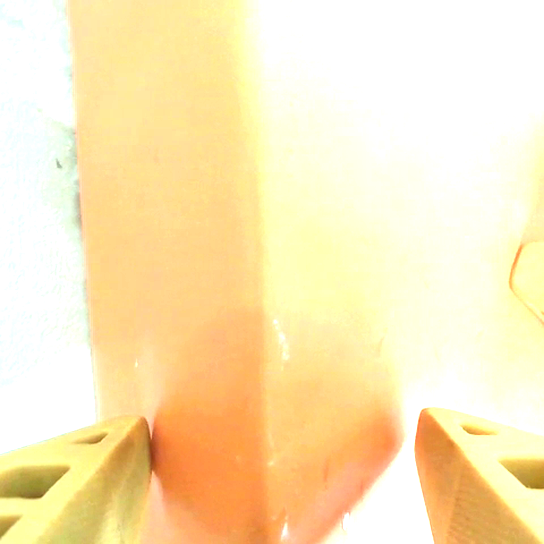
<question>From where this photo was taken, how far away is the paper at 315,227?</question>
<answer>It's 7.8 centimeters away.</answer>
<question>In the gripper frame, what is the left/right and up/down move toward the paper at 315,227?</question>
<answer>Move 0.6 centimeters to the right and 4.4 centimeters up to align with the paper at 315,227.</answer>
